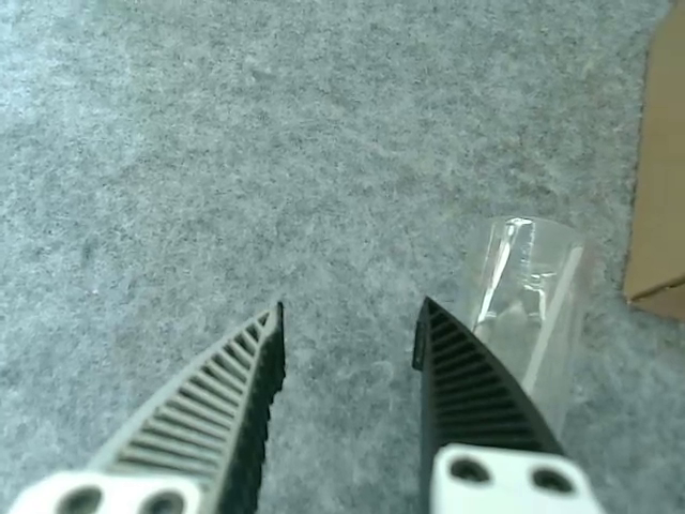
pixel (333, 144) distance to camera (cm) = 20.4
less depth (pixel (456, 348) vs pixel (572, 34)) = pixel (456, 348)
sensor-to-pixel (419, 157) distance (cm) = 20.3
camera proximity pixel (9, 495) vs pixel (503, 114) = pixel (9, 495)
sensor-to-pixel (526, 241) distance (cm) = 18.5
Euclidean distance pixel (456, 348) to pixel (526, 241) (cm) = 8.8
